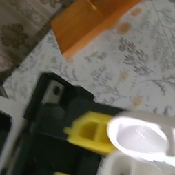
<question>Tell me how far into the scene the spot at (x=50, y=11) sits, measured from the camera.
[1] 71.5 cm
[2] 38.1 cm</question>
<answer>1</answer>
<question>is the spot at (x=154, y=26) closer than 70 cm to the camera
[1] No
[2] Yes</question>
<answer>2</answer>
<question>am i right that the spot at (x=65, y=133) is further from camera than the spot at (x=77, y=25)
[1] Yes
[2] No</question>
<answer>2</answer>
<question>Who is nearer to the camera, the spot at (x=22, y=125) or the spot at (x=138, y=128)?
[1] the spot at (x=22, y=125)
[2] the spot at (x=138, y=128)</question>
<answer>2</answer>
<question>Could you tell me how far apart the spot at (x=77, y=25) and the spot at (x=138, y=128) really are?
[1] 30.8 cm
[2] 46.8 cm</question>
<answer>2</answer>
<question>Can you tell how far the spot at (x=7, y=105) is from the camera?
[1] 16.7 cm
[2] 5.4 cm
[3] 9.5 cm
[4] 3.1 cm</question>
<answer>1</answer>
